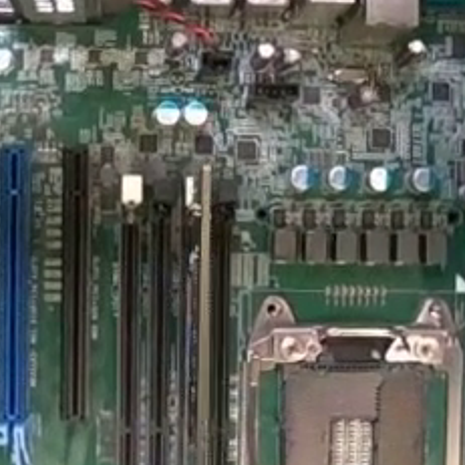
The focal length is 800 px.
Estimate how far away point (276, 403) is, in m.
0.271
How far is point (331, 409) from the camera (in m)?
0.271
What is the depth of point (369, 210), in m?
0.271
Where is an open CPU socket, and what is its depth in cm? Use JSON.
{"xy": [355, 439], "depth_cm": 27.3}
